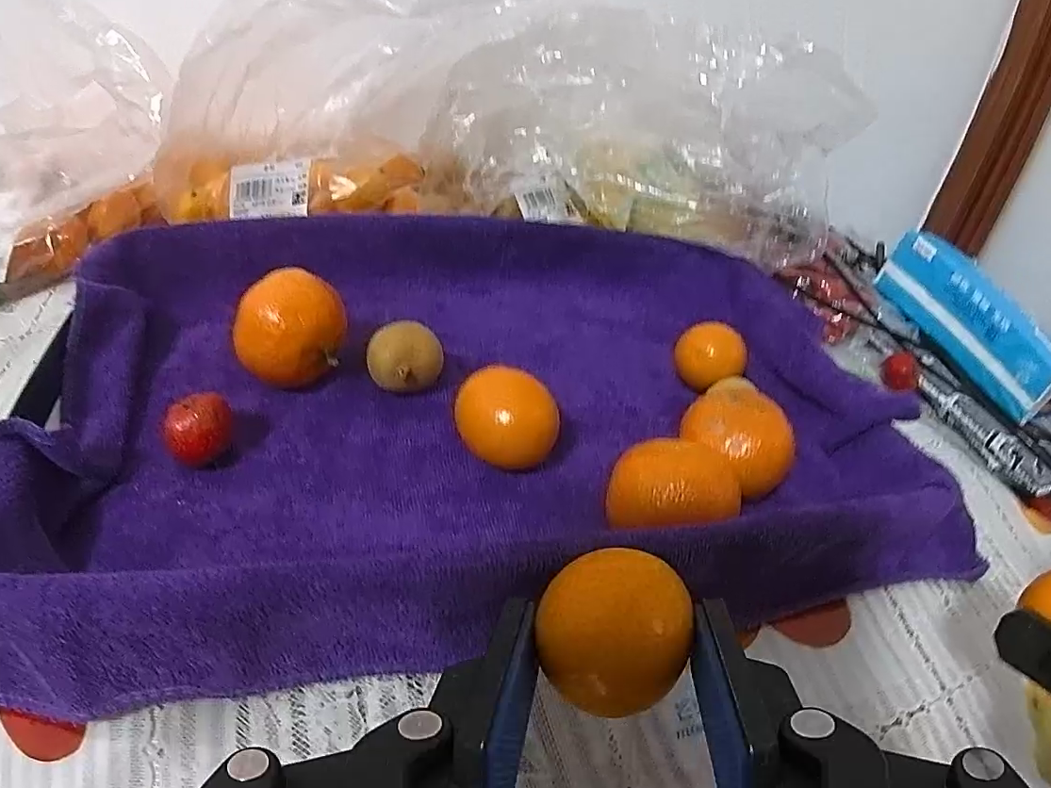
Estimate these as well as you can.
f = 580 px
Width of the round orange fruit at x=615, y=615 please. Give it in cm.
Around 3.0 cm, I'd say.

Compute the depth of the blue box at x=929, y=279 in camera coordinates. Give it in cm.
Close to 35.6 cm.

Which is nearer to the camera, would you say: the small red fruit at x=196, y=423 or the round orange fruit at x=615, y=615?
That would be the round orange fruit.

